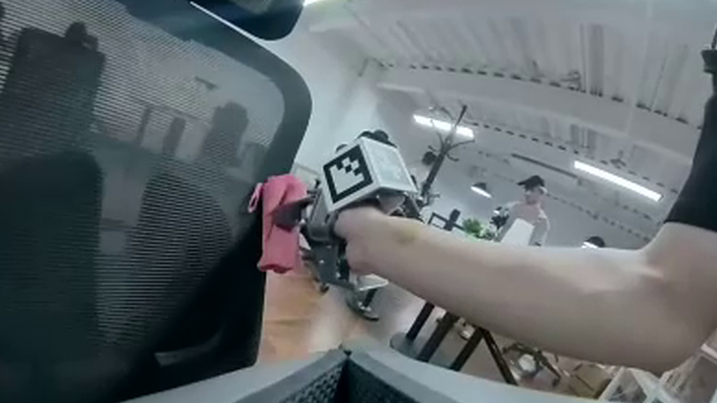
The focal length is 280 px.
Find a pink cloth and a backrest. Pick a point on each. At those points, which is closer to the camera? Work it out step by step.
Pink cloth: pixel (283, 189), depth ≈ 41.0 cm
Backrest: pixel (93, 130), depth ≈ 22.1 cm
Depths: 22.1 < 41.0
Closer to the camera: backrest
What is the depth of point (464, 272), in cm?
22.7
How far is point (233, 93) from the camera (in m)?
0.35
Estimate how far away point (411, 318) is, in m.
2.41
